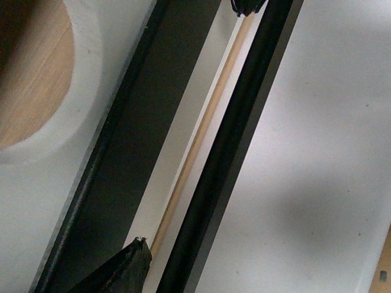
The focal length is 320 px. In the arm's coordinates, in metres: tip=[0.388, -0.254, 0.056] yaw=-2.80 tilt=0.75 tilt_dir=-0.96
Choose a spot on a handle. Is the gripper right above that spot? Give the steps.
Handle: pixel (229, 156)
Where the gripper would land: (299, 243)
Error right in the image ≈ -0.010 m
Error up in the image ≈ 0.025 m
Image right, in the arm's axes = (cos(yaw), sin(yaw)) = (cos(-2.80), sin(-2.80)) = (-0.942, -0.335)
Image up, in the arm's axes = (-sin(yaw), cos(yaw)) = (0.335, -0.942)
Move = error right · image right + error up · image up = -0.010 · (-0.942, -0.335) + 0.025 · (0.335, -0.942) = (0.018, -0.020) m
New position = tip + move = (0.388, -0.254) + (0.018, -0.020) = (0.406, -0.274) m
Length of the move = √(0.018² + (-0.020)²) = 0.027 m
Lined up (within 0.02 m)? 0.027 ≥ 0.02, so no
